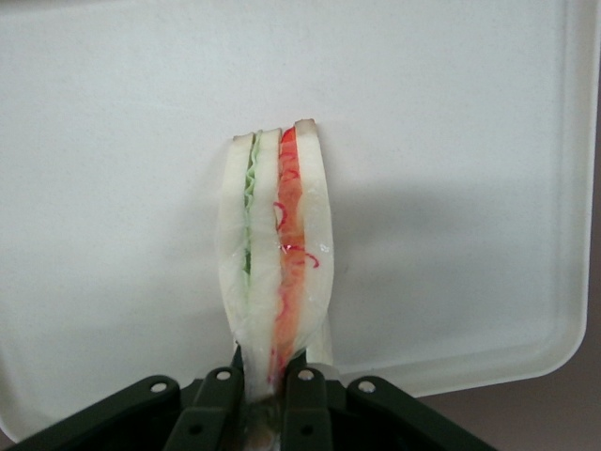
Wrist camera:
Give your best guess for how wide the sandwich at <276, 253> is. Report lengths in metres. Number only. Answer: 0.047
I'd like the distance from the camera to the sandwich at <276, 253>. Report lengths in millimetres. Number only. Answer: 144
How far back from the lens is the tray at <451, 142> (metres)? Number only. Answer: 0.212
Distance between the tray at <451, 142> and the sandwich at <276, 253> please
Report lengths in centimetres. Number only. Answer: 13.3
